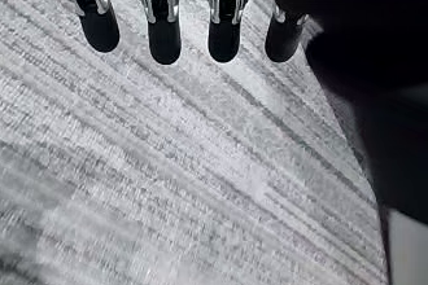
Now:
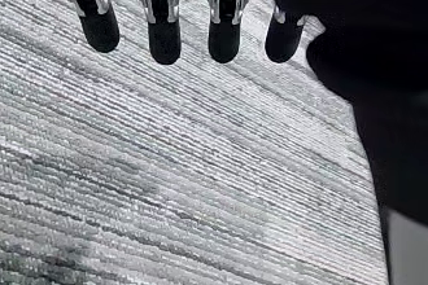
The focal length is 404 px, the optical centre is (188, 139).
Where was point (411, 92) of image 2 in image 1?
on the gripper
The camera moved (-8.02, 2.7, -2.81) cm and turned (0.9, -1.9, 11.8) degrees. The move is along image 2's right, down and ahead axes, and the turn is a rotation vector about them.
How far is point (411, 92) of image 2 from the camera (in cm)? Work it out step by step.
In image 1: it moves with the camera, so can't triangulate
Depth by eye ≈ 5.5 cm
